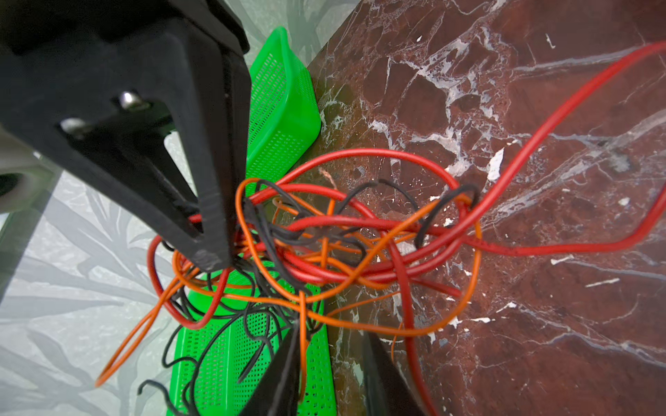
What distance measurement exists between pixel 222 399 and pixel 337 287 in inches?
20.40

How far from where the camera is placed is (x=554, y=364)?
0.506 ft

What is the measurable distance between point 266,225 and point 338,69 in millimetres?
434

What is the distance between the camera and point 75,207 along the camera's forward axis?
447 millimetres

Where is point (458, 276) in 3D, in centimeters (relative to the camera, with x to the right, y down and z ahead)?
(11.3, 5.8, 20.8)

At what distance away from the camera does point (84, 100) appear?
69 mm

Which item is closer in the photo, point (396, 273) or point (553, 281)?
point (396, 273)

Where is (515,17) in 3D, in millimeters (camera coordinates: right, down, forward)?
(176, -170, 224)

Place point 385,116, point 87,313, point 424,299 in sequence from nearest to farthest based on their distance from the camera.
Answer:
point 424,299
point 385,116
point 87,313

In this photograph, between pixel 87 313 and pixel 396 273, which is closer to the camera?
pixel 396 273

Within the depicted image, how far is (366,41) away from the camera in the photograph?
0.393 meters

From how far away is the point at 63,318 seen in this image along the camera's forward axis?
394 mm

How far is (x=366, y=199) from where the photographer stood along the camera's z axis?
1.021ft

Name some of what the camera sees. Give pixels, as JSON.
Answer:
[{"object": "cables", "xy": [342, 275]}]

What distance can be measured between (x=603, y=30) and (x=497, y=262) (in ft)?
0.590

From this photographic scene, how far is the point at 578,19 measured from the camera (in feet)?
0.616

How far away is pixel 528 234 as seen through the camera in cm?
17.9

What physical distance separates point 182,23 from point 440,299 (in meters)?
0.242
